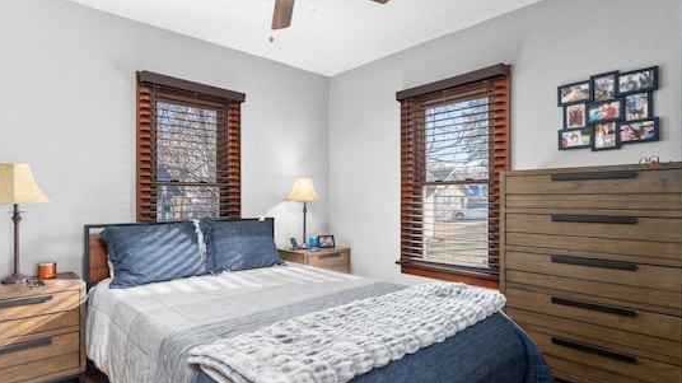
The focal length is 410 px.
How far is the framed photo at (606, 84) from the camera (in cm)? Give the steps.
Endpoints: (605, 72), (605, 101)
True size: about 18.3 cm
Size in the image = 101 - 72 = 29 px
Depth = focal length * true size / size in the image = 410 * 18.3 / 29 = 258.7 cm
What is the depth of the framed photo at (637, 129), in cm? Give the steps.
Endpoints: (619, 133), (659, 128)
True size: about 24.7 cm
Size in the image = sqrt((659 - 619)^2 + (133 - 128)^2) = 40 px
Depth = focal length * true size / size in the image = 410 * 24.7 / 40 = 253.2 cm
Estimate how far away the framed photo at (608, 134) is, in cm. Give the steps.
Endpoints: (606, 122), (606, 150)
True size: about 18.1 cm
Size in the image = 150 - 122 = 28 px
Depth = focal length * true size / size in the image = 410 * 18.1 / 28 = 265.0 cm
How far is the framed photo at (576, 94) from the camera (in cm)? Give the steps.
Endpoints: (557, 96), (591, 90)
True size: about 23.3 cm
Size in the image = sqrt((591 - 557)^2 + (96 - 90)^2) = 35 px
Depth = focal length * true size / size in the image = 410 * 23.3 / 35 = 272.9 cm
